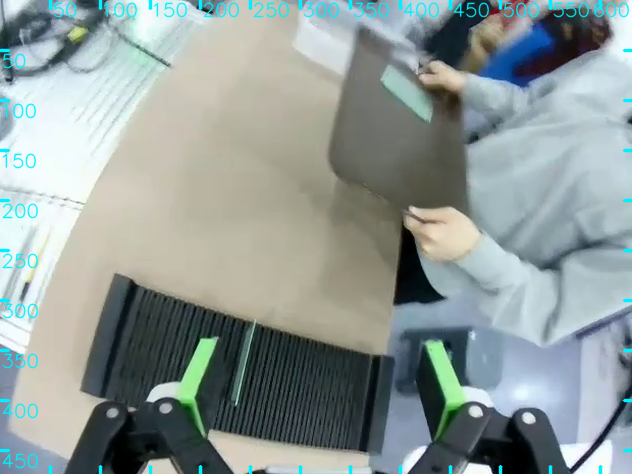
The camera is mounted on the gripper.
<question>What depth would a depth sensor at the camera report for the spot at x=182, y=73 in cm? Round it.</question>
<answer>68 centimetres.</answer>
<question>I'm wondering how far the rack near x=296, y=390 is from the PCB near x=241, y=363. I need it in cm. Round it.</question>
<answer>10 centimetres.</answer>
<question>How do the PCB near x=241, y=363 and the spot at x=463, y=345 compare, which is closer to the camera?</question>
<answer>The PCB near x=241, y=363.</answer>
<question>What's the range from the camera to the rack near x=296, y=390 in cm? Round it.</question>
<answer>54 centimetres.</answer>
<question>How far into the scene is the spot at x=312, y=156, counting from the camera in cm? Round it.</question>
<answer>74 centimetres.</answer>
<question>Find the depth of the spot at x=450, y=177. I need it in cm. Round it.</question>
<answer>62 centimetres.</answer>
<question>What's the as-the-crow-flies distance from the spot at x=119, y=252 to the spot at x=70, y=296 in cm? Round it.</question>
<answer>11 centimetres.</answer>
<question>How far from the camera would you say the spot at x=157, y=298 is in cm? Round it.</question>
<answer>50 centimetres.</answer>
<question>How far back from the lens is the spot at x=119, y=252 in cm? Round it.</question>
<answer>51 centimetres.</answer>
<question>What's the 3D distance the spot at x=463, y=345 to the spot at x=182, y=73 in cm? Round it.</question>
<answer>140 centimetres.</answer>
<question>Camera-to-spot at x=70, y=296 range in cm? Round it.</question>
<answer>46 centimetres.</answer>
